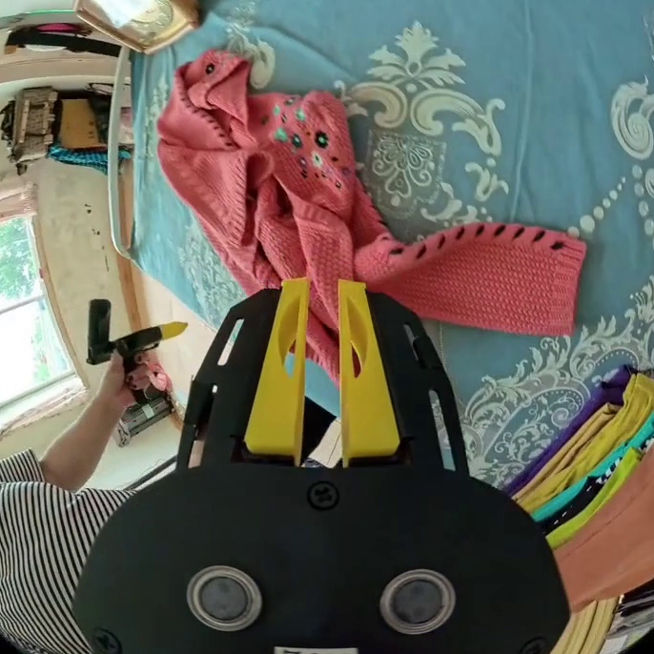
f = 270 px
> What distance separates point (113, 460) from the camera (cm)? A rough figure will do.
262 centimetres
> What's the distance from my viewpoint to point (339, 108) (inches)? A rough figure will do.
10 inches
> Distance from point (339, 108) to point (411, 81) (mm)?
92 millimetres
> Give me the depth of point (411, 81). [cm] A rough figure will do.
21 centimetres
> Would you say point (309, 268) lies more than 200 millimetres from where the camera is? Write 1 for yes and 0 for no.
1
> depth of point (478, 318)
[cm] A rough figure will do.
28 centimetres
